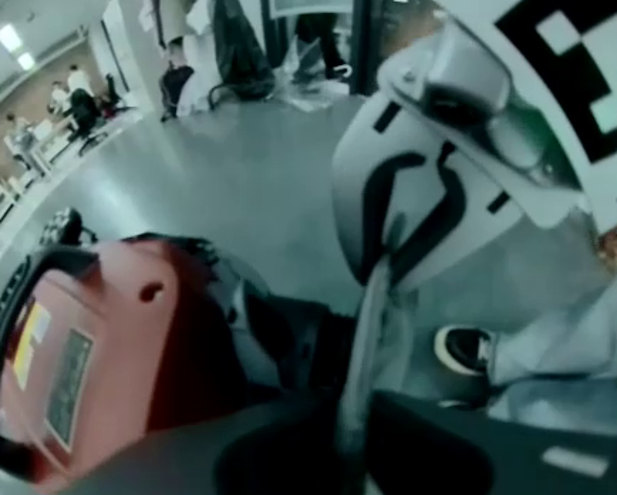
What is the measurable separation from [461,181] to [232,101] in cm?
197.1

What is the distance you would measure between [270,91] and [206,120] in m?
0.483

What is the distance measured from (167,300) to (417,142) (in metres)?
0.129

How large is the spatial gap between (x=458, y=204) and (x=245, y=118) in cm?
155.3

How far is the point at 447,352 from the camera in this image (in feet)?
1.245

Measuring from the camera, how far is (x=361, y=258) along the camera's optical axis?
5.10 inches

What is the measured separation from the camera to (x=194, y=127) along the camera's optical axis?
1.390m

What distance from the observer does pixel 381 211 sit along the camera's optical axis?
126mm

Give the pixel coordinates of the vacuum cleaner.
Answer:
(86, 347)

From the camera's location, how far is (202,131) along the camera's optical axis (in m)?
1.314

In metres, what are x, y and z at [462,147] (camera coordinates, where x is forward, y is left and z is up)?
(0.075, -0.063, 0.046)

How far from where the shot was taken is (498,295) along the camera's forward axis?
0.482 m

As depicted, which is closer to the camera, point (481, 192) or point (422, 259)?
point (481, 192)

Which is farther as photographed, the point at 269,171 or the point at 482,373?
the point at 269,171

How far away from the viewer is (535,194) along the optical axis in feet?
0.218

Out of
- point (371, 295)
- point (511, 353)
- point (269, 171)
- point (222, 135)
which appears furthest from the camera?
point (222, 135)

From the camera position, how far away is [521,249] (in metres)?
0.567

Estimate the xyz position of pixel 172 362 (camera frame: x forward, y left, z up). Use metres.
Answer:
(0.073, 0.056, -0.043)
